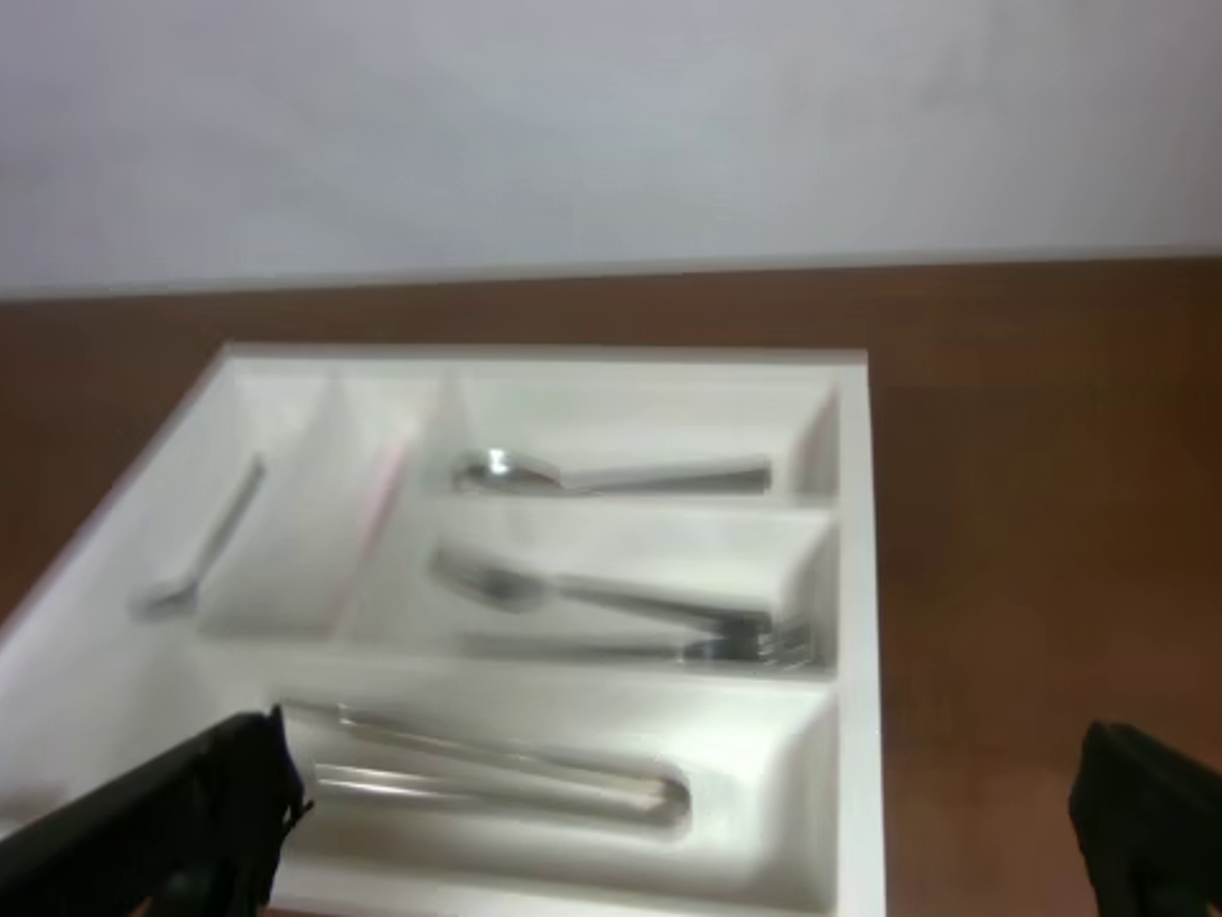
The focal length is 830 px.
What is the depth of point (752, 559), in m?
0.453
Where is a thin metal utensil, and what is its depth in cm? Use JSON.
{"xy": [169, 599], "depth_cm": 47.6}
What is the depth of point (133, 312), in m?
0.709
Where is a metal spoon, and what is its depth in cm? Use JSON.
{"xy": [492, 469], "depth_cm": 50.6}
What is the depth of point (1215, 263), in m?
0.630
